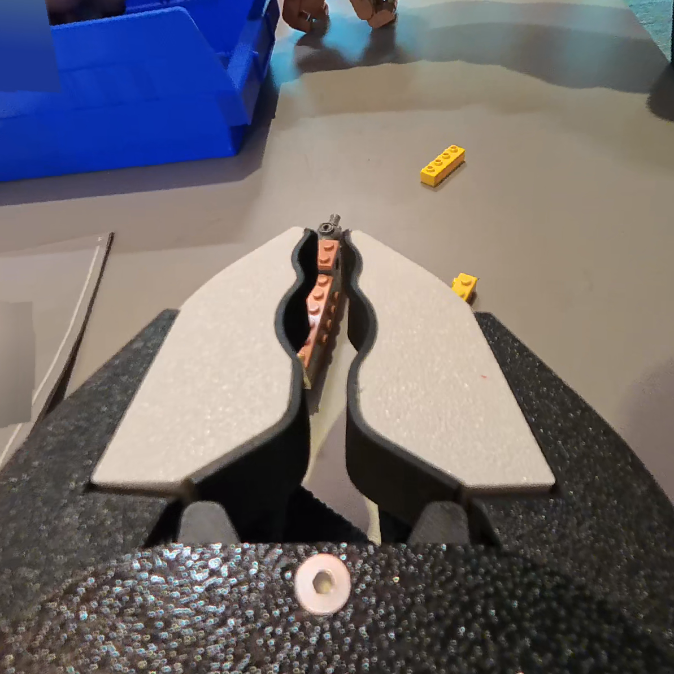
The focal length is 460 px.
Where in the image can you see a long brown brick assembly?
[325,295]

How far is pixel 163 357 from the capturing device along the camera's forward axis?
0.271ft

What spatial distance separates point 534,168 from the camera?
0.263 m

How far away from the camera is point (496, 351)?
86 mm

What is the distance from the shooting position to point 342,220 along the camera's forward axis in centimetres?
25.9

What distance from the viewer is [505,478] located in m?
0.067

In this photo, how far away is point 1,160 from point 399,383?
37.0 cm

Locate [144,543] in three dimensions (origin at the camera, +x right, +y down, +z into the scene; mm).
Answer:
(-24, 25, 60)

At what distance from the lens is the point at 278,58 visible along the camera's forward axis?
397 millimetres

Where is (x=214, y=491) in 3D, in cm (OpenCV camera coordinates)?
(-1.7, 2.1, 6.7)

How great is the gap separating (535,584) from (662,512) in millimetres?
24

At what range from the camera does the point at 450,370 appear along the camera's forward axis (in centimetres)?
8.2

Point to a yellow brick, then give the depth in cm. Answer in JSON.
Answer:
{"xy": [442, 165], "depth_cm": 26.2}

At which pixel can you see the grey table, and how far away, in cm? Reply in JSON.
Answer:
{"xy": [550, 260], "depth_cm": 22.4}

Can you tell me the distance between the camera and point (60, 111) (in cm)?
27.5

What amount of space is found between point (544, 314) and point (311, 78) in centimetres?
29.1

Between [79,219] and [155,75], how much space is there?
0.355 ft
